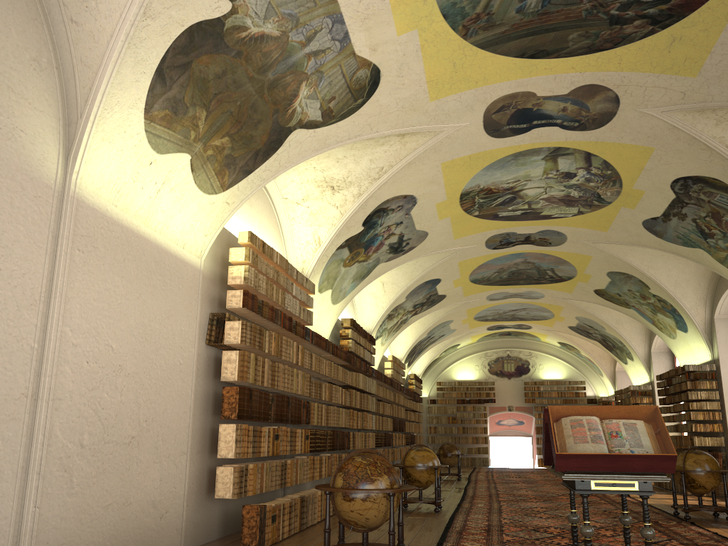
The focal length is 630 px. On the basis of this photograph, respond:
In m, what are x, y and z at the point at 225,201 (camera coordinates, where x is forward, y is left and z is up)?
(9.59, 2.10, 1.28)

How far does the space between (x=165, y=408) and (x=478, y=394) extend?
30265 millimetres

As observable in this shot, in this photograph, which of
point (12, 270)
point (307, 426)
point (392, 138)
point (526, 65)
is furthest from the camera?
point (307, 426)

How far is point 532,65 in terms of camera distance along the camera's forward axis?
10238 millimetres

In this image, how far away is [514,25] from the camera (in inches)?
363

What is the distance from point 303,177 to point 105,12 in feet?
21.5

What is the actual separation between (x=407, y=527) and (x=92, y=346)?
23.0ft

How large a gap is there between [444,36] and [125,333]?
239 inches

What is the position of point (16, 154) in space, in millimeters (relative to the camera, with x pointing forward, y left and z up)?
(5938, 3272, 1234)

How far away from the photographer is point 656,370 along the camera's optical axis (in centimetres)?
2672

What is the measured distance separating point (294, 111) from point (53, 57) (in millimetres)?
3600

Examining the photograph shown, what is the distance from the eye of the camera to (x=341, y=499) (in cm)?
762

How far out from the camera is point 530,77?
10.6 meters

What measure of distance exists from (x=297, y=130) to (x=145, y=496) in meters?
5.65

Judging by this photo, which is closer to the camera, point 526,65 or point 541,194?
point 526,65

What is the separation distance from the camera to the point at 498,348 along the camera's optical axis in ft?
124

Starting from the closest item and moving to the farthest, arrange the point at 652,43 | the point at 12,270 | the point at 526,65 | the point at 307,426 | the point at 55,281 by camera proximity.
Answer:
the point at 12,270, the point at 55,281, the point at 652,43, the point at 526,65, the point at 307,426

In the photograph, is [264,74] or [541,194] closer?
[264,74]

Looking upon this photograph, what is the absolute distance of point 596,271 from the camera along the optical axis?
69.9 feet

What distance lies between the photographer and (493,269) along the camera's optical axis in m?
22.5

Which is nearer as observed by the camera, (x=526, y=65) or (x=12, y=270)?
(x=12, y=270)

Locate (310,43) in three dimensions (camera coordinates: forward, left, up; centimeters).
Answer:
(830, 71, 319)

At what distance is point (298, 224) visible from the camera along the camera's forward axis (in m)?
13.7
